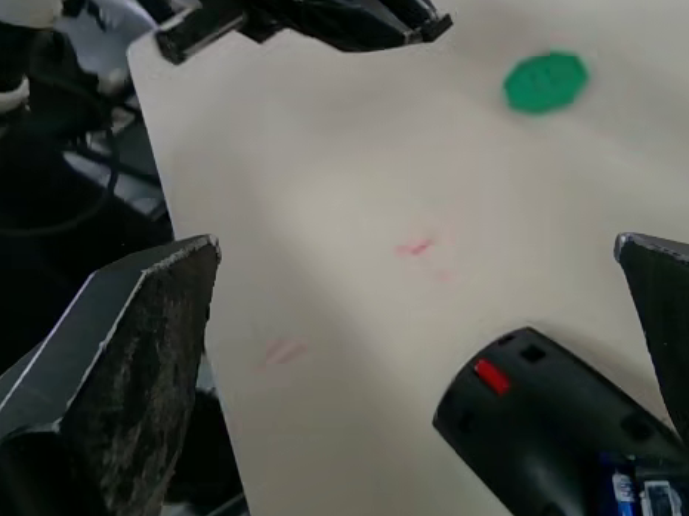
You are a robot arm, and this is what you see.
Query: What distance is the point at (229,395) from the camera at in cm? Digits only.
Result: 29.8
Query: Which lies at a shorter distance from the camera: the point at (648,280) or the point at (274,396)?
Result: point at (648,280)
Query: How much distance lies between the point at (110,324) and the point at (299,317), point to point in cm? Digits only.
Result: 24.5
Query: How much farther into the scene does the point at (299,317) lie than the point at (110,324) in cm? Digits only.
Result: 24.4
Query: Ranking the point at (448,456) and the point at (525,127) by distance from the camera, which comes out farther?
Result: point at (525,127)
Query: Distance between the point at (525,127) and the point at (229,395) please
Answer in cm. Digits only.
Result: 21.3
